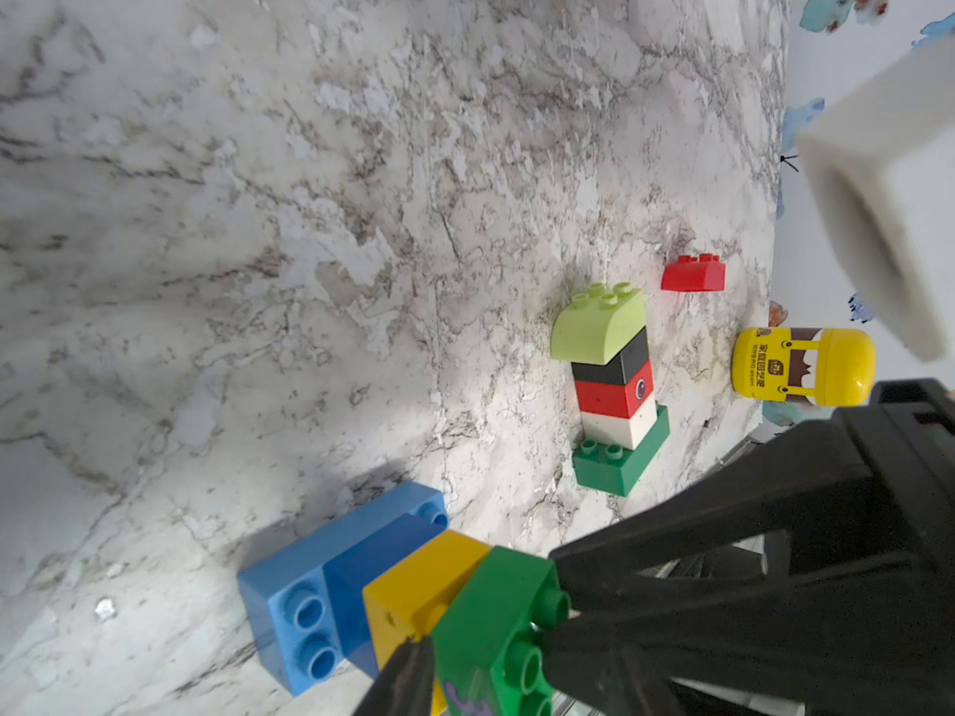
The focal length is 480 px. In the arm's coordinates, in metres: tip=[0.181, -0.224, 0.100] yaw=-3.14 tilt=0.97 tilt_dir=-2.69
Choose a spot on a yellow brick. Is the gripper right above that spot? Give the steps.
Yellow brick: pixel (410, 594)
Where the gripper would land: (390, 600)
Error right in the picture ≈ 0.003 m
Error up in the picture ≈ 0.001 m
Picture right, in the arm's axes = (cos(yaw), sin(yaw)) = (cos(-3.14), sin(-3.14)) = (-1.000, -0.002)
Picture up, in the arm's axes = (-sin(yaw), cos(yaw)) = (0.002, -1.000)
Move = error right × picture right + error up × picture up = 0.003 × (-1.000, -0.002) + 0.001 × (0.002, -1.000) = (-0.003, -0.001) m
Target = tip + move = (0.181, -0.224) + (-0.003, -0.001) = (0.178, -0.225) m
Distance to move = √((-0.003)² + (-0.001)²) = 0.003 m
Lined up (within 0.02 m)? 0.003 < 0.02, so yes
